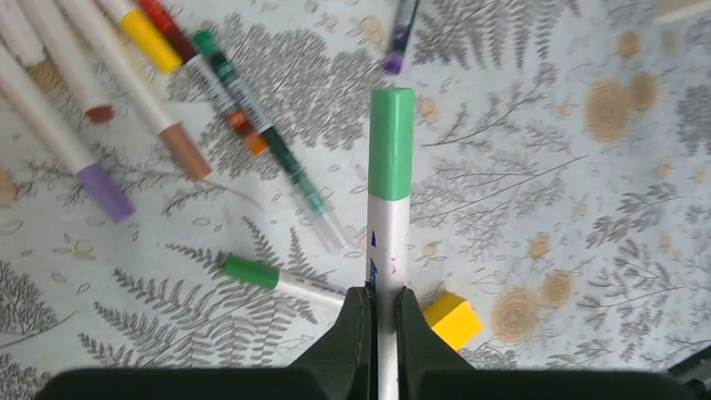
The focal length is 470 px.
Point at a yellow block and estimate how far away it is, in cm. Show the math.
Pixel: (454, 322)
Edges: (436, 300), (471, 338)
Size in pixels = √((471 − 436)² + (338 − 300)²) = 52 px
Physical size ≈ 3.3 cm
Depth = focal length × physical size ÷ size in pixels = 470 × 3.3 ÷ 52 = 29.8 cm
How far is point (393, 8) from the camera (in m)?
0.29
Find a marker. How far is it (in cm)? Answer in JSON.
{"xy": [390, 99], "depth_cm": 12.5}
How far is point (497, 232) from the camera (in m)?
0.33
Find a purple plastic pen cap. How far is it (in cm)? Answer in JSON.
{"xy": [92, 175], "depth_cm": 22.9}
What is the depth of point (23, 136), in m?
0.23
